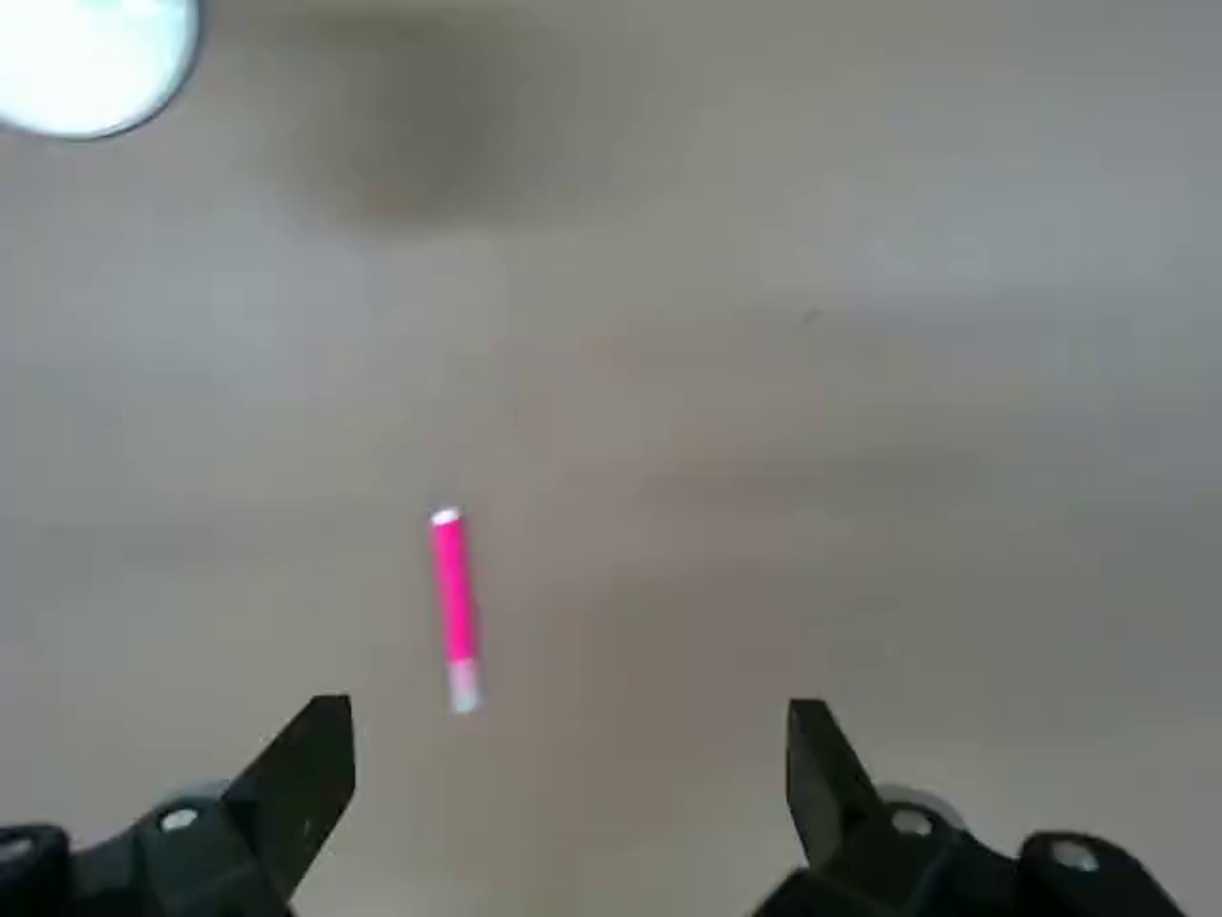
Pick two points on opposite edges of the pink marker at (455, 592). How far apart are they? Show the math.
Actual size ≈ 13.5 cm
Endpoints: (446, 509), (468, 711)
Size in the image = √((468 − 446)² + (711 − 509)²) = 203 px
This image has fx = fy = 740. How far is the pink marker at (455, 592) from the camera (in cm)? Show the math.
Distance = focal length × actual size ÷ size in the image = 740 × 13.5 ÷ 203 = 49.2 cm
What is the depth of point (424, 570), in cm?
46.4
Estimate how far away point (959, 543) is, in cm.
47.8
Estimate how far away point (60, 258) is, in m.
0.416
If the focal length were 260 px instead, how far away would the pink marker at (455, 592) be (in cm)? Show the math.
Distance = focal length × actual size ÷ size in the image = 260 × 13.5 ÷ 203 = 17.3 cm
